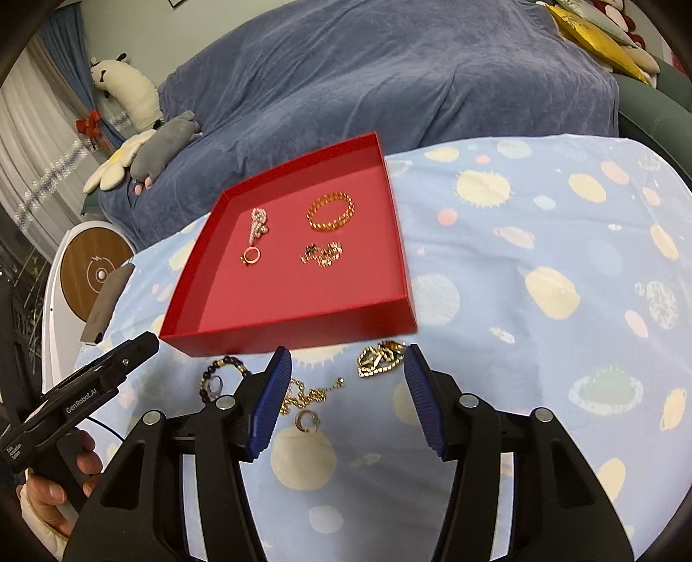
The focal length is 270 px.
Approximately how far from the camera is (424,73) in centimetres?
58.5

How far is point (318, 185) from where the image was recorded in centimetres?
34.8

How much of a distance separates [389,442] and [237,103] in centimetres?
134.1

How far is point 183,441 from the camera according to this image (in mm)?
60

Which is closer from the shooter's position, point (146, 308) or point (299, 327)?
point (299, 327)

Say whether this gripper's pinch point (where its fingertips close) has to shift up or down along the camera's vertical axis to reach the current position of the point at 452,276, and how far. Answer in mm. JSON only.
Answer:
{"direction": "up", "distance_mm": 40}

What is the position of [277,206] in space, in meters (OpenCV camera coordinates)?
(-0.097, -0.105, 0.357)

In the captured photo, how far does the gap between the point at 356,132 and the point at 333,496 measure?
0.78m

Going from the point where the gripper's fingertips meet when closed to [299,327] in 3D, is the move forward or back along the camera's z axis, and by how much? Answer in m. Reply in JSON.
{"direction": "forward", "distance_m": 0.050}

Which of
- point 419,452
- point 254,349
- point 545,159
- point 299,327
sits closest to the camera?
point 419,452

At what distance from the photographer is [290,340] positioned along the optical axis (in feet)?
0.65

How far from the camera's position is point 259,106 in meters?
0.91

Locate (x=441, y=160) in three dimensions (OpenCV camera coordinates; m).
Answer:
(0.122, -0.155, 0.302)

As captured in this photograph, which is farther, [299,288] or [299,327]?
[299,288]

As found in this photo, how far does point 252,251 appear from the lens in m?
0.32

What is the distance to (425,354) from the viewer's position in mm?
177

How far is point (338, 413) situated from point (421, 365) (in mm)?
103

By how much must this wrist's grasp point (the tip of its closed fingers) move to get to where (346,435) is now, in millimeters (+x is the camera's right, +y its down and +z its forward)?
(-1, 69, 31)

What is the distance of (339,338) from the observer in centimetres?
19.2

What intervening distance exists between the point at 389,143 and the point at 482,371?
693mm

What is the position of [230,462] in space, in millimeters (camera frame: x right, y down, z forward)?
(-29, 45, 50)

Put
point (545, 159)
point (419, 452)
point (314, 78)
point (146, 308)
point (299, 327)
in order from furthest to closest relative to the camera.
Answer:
point (314, 78), point (146, 308), point (545, 159), point (299, 327), point (419, 452)

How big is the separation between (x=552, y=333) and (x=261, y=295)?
10.43 inches

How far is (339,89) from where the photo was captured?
667mm

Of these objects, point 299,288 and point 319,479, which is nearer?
point 319,479

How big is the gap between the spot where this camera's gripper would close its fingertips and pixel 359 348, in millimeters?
70

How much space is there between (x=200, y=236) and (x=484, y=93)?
780 millimetres
